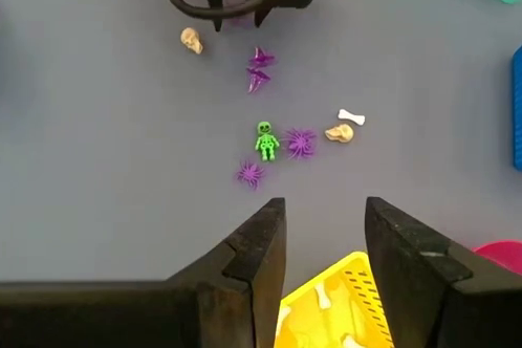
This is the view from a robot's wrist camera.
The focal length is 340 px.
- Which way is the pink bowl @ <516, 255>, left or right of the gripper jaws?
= right
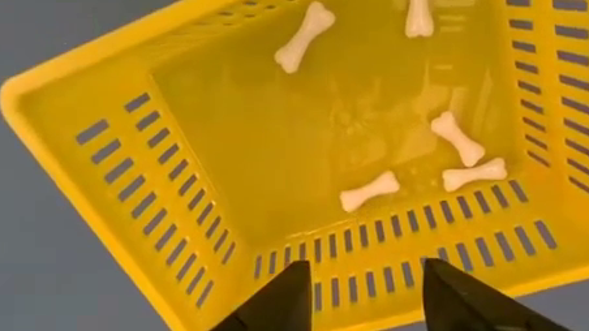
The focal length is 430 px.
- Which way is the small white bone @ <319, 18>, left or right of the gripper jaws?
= left
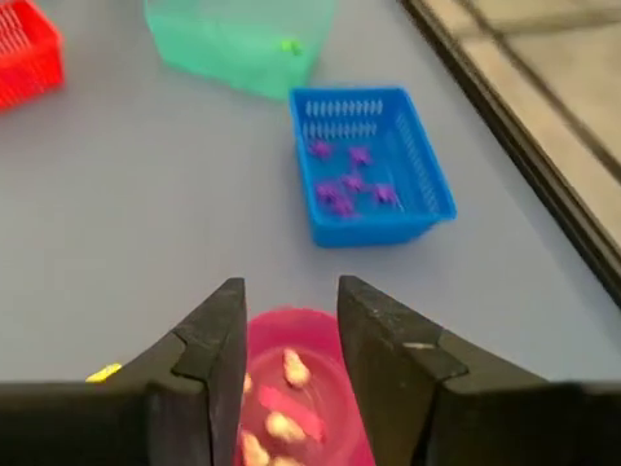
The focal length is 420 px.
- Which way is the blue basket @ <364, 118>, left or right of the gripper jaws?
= right
